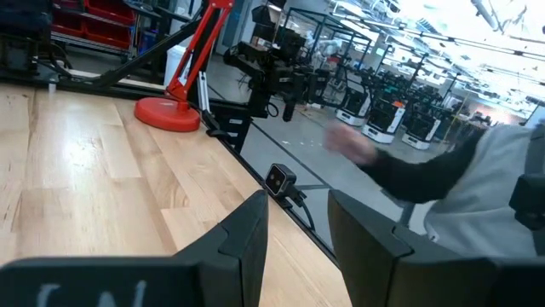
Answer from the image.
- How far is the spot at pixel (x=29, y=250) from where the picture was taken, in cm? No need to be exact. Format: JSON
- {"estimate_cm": 26}
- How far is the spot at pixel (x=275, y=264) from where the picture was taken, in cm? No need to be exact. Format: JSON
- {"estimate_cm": 35}
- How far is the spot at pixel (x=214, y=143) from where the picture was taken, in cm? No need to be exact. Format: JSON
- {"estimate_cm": 63}
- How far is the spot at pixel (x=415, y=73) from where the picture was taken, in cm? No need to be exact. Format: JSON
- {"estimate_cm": 458}
